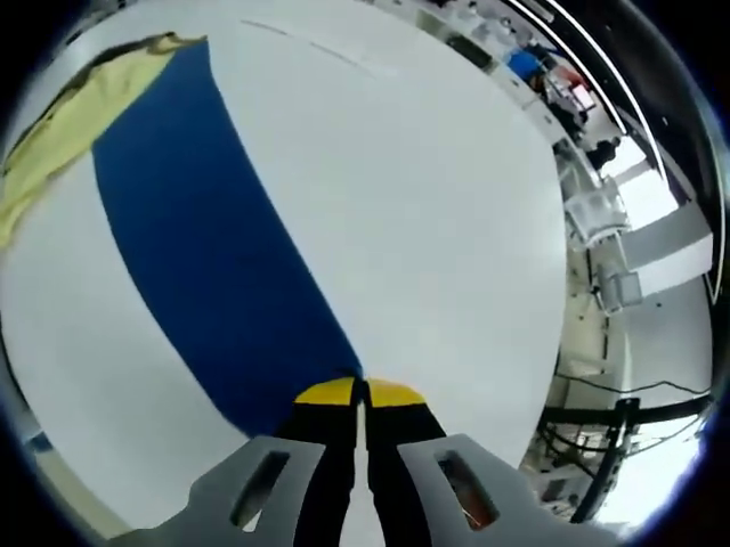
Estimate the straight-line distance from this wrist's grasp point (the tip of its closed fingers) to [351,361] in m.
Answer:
0.02

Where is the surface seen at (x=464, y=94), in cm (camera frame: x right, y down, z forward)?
(20.5, -35.6, 34.9)

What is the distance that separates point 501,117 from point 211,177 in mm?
566

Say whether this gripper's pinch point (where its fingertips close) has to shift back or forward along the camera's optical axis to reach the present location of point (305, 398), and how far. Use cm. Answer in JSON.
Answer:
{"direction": "back", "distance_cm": 4.1}

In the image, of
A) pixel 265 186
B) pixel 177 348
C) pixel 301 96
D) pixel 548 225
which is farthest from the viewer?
pixel 548 225

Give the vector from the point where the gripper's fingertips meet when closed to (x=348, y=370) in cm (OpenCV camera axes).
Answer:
(-1.9, 0.6, 1.4)

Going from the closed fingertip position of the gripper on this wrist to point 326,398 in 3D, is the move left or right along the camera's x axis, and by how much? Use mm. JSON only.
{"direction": "left", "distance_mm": 25}

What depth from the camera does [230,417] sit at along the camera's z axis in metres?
0.11

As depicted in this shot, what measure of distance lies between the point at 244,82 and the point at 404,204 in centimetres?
21.2

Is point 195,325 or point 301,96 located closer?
point 195,325

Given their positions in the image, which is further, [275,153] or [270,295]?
[275,153]

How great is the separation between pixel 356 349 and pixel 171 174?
0.18 meters

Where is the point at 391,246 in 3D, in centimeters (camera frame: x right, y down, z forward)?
(2.3, -2.0, 18.0)

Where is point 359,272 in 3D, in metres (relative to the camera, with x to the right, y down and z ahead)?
(-0.001, 0.000, 0.165)

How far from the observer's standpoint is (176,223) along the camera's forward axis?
120 mm

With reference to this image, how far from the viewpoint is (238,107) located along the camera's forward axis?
16.1 centimetres

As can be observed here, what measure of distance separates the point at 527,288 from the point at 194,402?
0.34 m

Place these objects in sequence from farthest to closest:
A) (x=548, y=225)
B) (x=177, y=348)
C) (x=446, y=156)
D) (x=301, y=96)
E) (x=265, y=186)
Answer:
(x=548, y=225) > (x=446, y=156) > (x=301, y=96) > (x=265, y=186) > (x=177, y=348)

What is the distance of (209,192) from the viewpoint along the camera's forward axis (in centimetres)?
13.4

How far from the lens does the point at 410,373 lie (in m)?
0.16

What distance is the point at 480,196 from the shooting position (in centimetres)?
24.8

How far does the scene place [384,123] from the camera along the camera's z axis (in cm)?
22.0

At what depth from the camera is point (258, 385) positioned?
4.73 inches

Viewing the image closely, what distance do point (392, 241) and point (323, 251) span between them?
5.5cm

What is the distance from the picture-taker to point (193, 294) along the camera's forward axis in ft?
0.39

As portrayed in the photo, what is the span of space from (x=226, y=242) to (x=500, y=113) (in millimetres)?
603

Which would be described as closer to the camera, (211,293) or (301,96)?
(211,293)
